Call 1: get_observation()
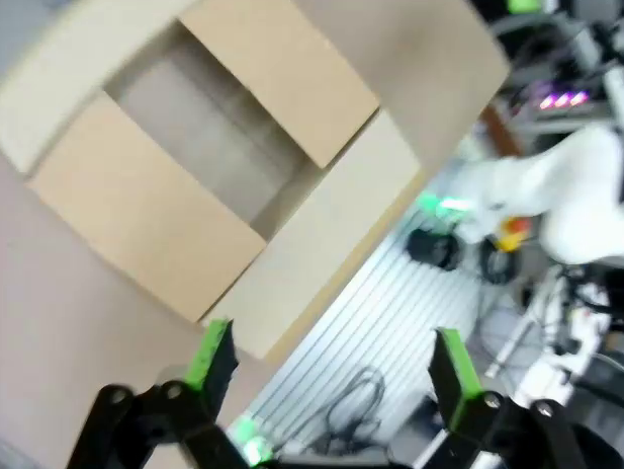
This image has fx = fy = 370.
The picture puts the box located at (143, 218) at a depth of 34.8 cm.
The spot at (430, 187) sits 80.3 cm from the camera.
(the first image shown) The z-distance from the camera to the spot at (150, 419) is 8.5 cm.
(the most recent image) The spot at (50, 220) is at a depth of 39.7 cm.
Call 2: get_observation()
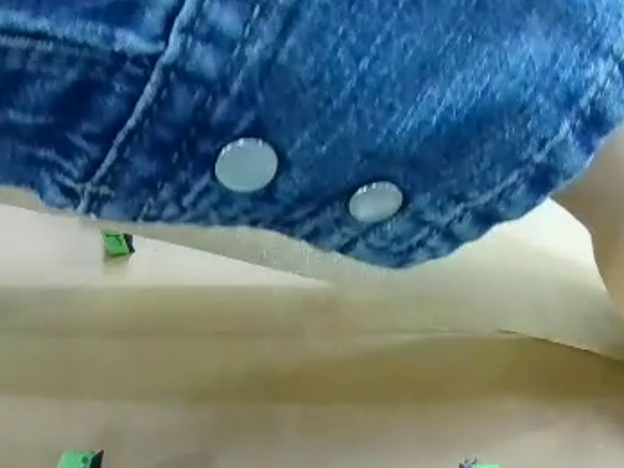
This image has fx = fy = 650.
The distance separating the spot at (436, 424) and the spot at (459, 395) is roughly 1.3 cm.
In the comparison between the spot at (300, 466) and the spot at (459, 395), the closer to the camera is the spot at (300, 466).
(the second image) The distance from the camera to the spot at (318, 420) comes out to 15.9 cm.
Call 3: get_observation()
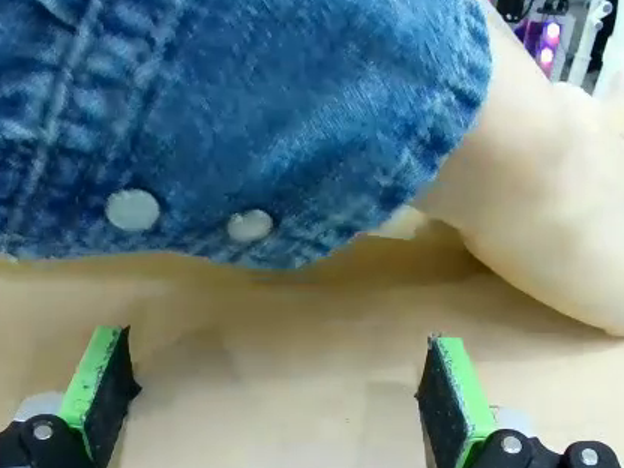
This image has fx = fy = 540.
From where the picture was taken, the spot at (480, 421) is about 10.7 cm away.
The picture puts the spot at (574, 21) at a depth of 194.1 cm.
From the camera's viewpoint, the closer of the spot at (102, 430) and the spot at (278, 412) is the spot at (102, 430).
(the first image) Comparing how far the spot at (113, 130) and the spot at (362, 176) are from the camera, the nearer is the spot at (113, 130).
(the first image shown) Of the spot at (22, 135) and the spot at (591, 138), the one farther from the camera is the spot at (591, 138).
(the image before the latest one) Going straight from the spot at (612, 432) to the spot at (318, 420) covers 8.2 cm.
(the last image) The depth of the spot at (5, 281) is 16.8 cm.
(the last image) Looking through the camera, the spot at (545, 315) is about 17.8 cm away.
